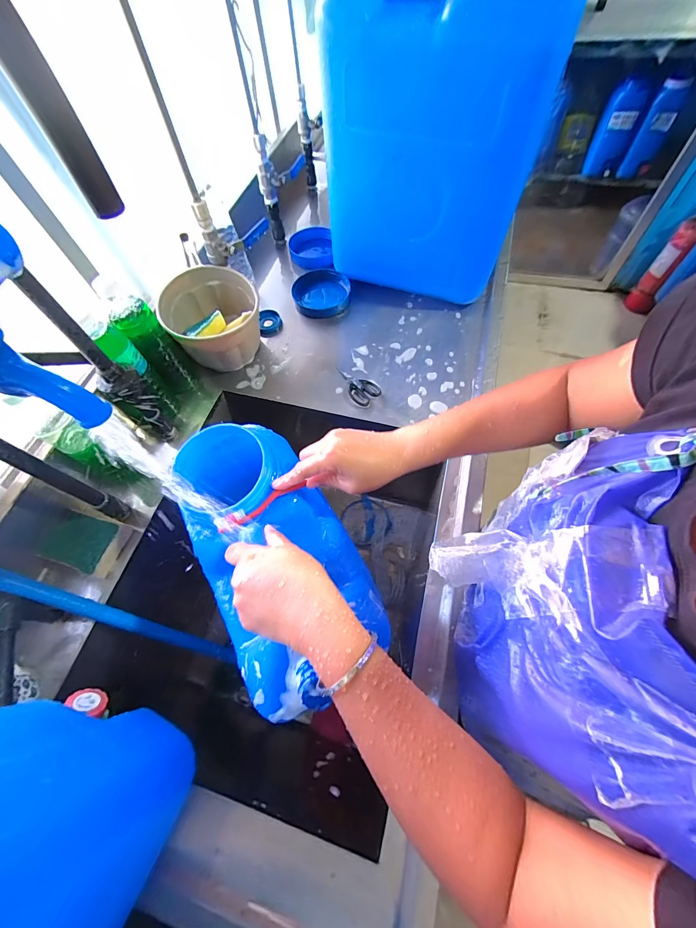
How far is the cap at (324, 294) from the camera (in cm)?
71.4
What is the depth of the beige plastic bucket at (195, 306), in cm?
62.7
